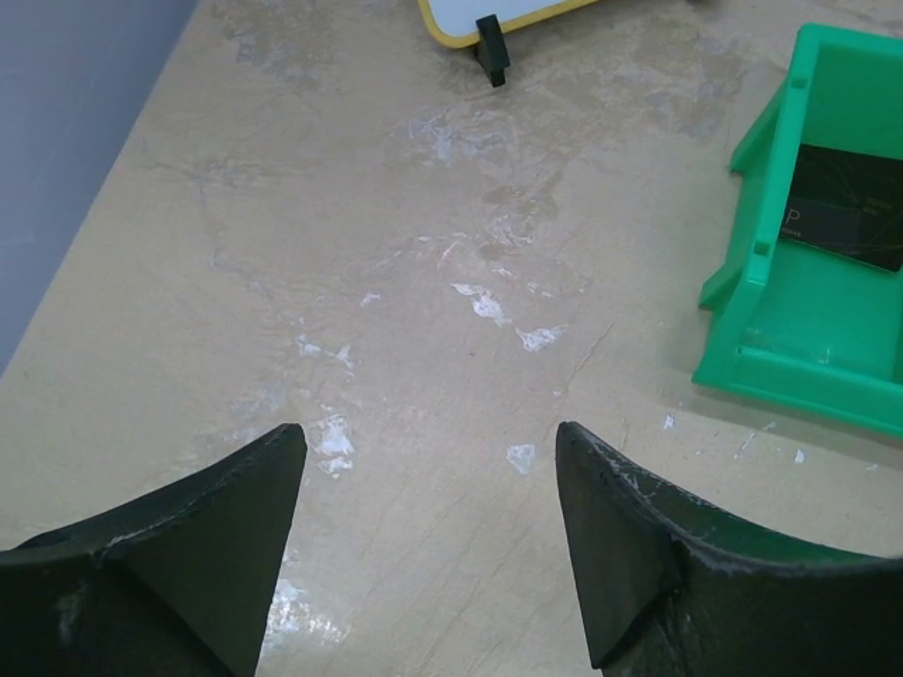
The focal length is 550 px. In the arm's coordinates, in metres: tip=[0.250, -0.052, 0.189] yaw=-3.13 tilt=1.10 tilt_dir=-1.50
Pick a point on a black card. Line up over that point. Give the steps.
Black card: pixel (844, 203)
Spot straight below the gripper: (474, 465)
Gap right in the image ≈ 0.220 m
Gap up in the image ≈ 0.148 m
Image right, in the arm's axes = (cos(yaw), sin(yaw)) = (cos(-3.13), sin(-3.13)) = (-1.000, -0.012)
Image up, in the arm's axes = (-sin(yaw), cos(yaw)) = (0.012, -1.000)
Move = gap right · image right + gap up · image up = 0.220 · (-1.000, -0.012) + 0.148 · (0.012, -1.000) = (-0.218, -0.151) m
New position = tip + move = (0.250, -0.052) + (-0.218, -0.151) = (0.032, -0.203) m
Distance to move = √((-0.218)² + (-0.151)²) = 0.265 m
Lined up before the move (within 0.02 m)? 0.265 ≥ 0.02, so no
